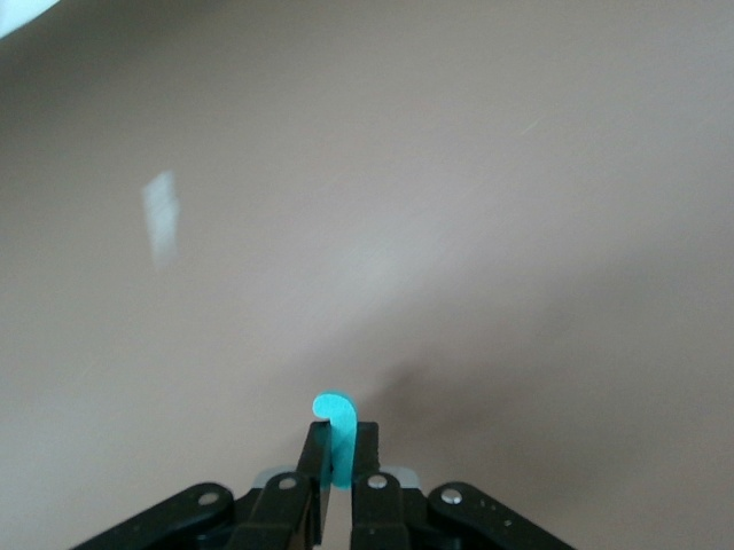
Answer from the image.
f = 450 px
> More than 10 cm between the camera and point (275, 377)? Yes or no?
yes
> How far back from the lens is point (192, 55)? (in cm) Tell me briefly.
I'd estimate 27.8 cm.
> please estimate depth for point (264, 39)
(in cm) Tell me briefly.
Looks like 27.4 cm.
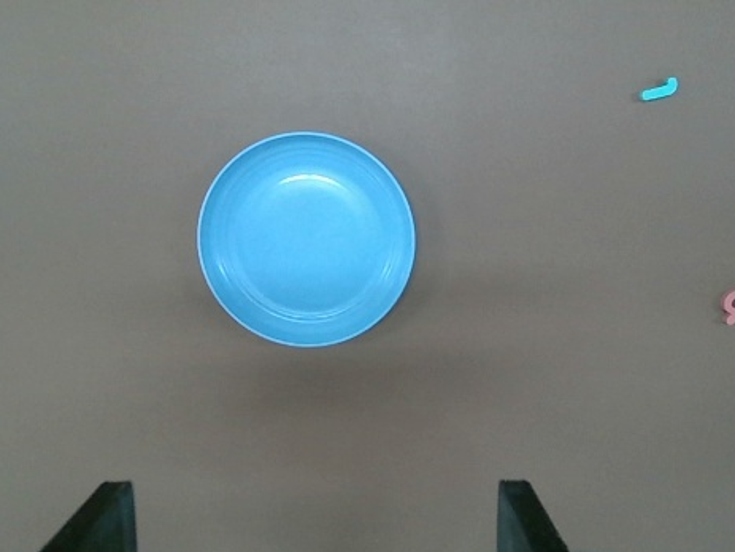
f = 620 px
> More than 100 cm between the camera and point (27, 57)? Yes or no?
no
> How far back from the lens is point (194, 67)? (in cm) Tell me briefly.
I'd estimate 54.5 cm.
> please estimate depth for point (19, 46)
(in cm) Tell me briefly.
Looks like 54.0 cm.
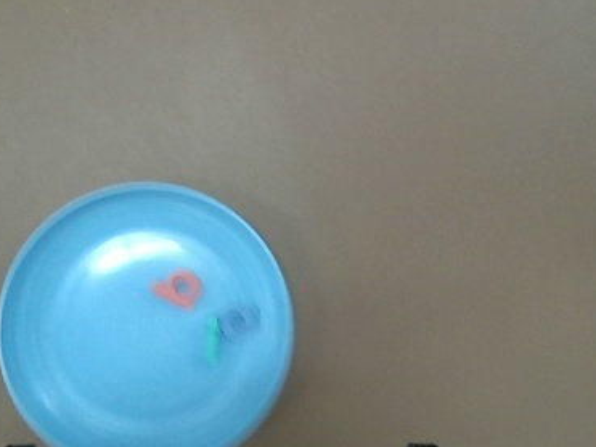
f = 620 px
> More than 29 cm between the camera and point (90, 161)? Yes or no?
yes
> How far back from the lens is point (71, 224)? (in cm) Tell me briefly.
I'd estimate 42.0 cm.
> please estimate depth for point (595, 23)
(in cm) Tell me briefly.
Looks like 51.1 cm.
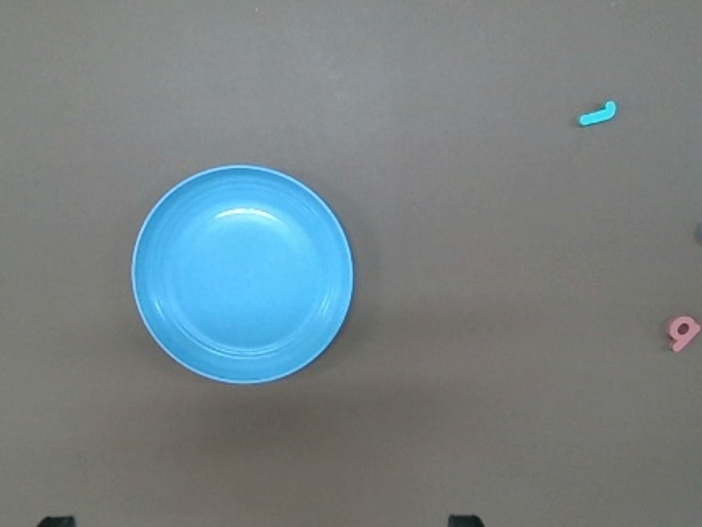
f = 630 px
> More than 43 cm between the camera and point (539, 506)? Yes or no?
yes
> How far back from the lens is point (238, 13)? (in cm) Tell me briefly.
I'd estimate 54.6 cm.
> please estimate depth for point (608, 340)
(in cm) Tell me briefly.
Looks like 60.8 cm.
